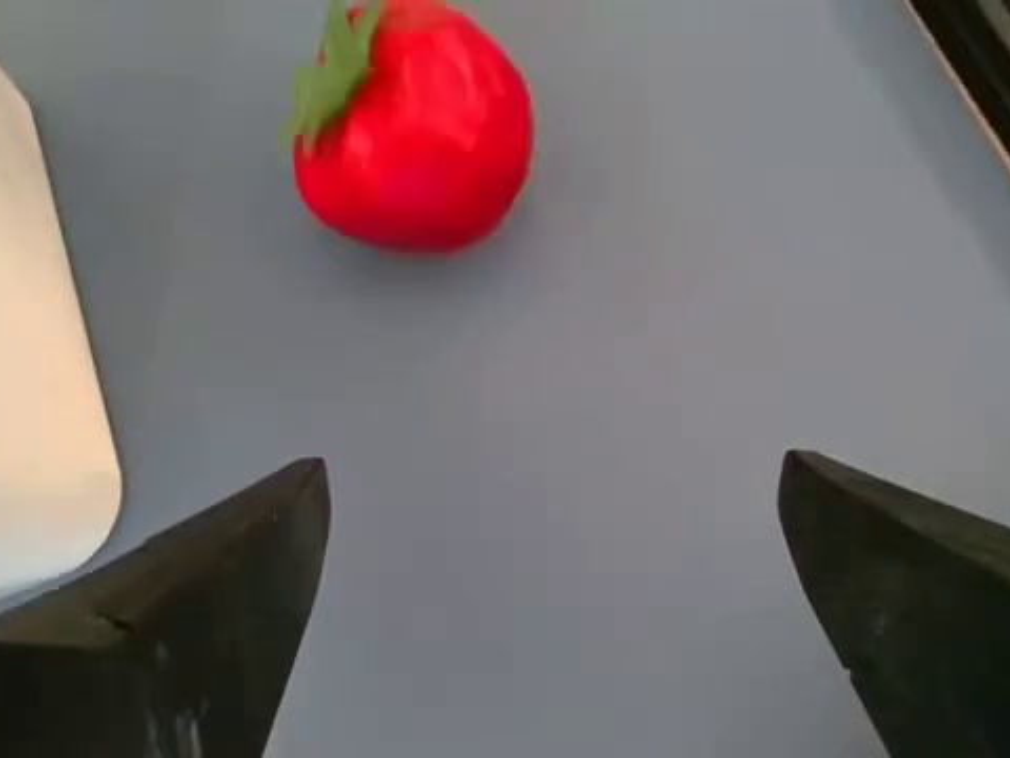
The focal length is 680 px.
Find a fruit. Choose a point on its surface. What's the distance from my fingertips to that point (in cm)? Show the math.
Where the fingertips would meet: pixel (545, 493), depth ≈ 10.9 cm
Fruit: pixel (417, 129), depth ≈ 16.8 cm
Forward = object depth - fingertip depth = 16.8 - 10.9 = 5.9 cm
Right of the fingertips ≈ -2.6 cm
Down from the fingertips ≈ -8.0 cm
Total distance = √(forward² + right² + down²) = √(5.9² + (-2.6)² + (-8.0)²) = 10.3 cm
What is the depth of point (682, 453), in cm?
20.5
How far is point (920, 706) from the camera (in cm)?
7.7
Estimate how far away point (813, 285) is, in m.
0.217
